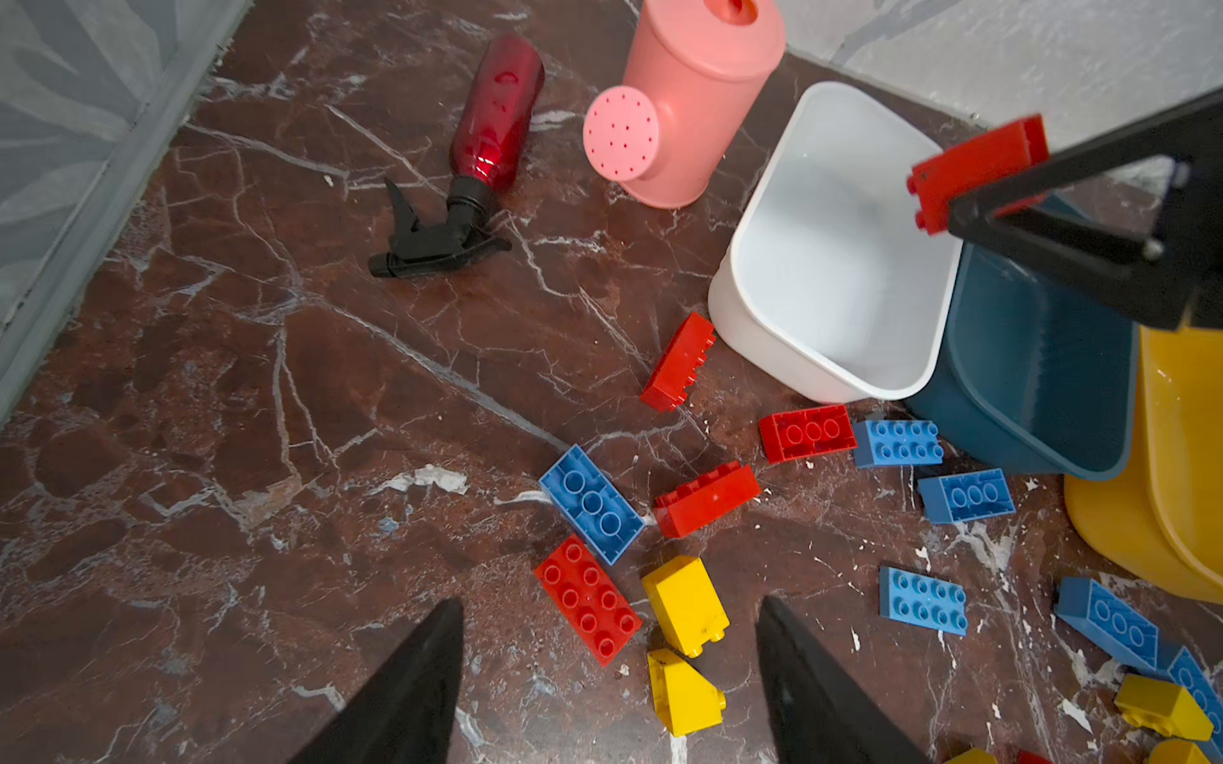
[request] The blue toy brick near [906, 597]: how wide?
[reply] 0.034 m
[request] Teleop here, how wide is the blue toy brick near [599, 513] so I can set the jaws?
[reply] 0.033 m
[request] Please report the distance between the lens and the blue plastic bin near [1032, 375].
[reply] 0.399 m
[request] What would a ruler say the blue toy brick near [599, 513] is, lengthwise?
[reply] 0.064 m
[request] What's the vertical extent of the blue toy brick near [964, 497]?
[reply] 0.024 m
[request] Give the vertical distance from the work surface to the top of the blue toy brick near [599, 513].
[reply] 0.023 m
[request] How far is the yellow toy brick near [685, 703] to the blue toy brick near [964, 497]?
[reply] 0.258 m
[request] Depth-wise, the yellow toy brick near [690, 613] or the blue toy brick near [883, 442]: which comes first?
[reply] The yellow toy brick
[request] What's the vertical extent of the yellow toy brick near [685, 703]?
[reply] 0.031 m
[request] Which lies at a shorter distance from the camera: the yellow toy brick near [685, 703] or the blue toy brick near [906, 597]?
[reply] The yellow toy brick
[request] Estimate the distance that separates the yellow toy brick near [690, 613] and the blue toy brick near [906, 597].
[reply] 0.175 m
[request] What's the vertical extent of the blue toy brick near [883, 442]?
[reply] 0.024 m
